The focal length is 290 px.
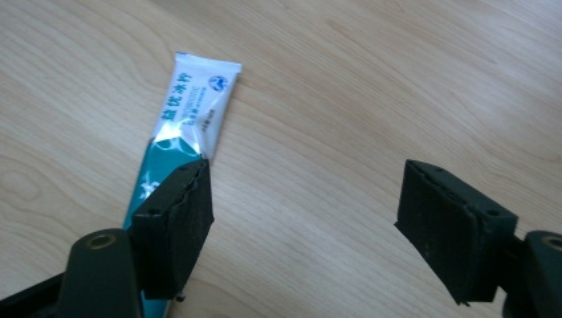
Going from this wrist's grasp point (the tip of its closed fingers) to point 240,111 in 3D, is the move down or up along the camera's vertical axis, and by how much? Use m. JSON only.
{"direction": "up", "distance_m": 0.039}

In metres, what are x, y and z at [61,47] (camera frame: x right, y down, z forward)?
(-0.151, -0.077, 0.197)

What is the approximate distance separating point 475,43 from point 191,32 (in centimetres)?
24.5

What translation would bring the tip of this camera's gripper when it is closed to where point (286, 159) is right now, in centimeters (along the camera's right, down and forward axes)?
(-0.5, -0.6, 7.9)

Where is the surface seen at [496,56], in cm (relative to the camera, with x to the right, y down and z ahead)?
(19.3, -9.2, 25.5)

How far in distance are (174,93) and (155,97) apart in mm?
24

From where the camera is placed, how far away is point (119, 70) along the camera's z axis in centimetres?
19.6

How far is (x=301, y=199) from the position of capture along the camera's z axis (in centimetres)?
18.4

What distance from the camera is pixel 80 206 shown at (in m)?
0.16

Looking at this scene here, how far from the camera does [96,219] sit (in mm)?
162

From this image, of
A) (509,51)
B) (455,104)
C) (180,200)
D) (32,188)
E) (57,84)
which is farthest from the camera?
(509,51)

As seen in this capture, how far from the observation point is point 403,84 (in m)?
0.23

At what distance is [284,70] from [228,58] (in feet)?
0.14

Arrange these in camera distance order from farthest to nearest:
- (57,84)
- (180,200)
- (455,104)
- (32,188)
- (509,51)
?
1. (509,51)
2. (455,104)
3. (57,84)
4. (32,188)
5. (180,200)

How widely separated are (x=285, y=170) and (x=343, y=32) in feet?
0.43

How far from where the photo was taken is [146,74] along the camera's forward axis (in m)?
0.20

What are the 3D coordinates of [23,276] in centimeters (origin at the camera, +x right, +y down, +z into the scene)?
(-13.2, 6.0, 14.7)

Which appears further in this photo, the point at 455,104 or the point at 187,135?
the point at 455,104

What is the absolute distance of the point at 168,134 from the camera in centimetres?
16.5

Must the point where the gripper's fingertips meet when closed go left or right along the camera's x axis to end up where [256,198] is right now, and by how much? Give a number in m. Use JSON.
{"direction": "left", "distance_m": 0.024}

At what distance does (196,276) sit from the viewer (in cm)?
16.0

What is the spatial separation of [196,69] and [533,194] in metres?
0.26

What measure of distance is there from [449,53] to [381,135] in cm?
11.2

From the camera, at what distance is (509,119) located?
232mm

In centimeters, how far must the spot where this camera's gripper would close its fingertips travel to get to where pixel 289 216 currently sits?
7.3

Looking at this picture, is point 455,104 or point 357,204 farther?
point 455,104

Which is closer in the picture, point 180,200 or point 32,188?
point 180,200
